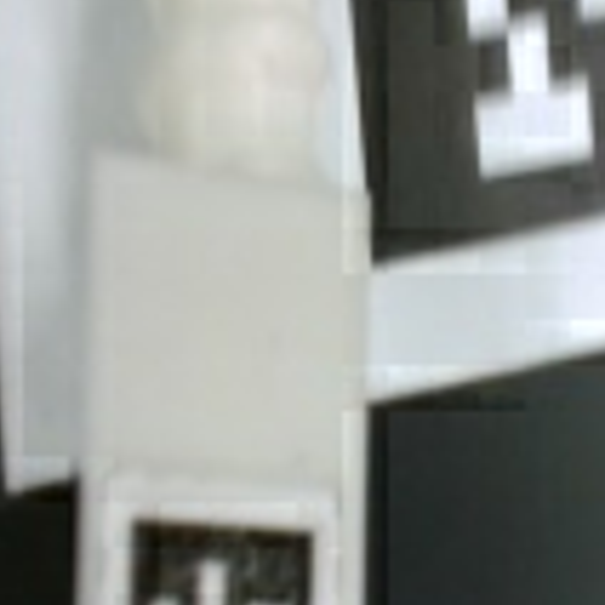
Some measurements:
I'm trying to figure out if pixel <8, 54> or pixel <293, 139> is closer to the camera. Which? Pixel <293, 139>.
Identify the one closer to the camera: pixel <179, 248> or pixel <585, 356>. Pixel <179, 248>.
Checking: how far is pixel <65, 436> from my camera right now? Approx. 12.6 centimeters.
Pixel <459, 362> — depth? Approx. 13.1 centimeters.
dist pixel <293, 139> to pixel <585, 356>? Approx. 5.3 centimeters.
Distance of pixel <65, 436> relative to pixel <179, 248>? Approx. 3.5 centimeters.
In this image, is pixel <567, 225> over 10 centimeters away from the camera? Yes.
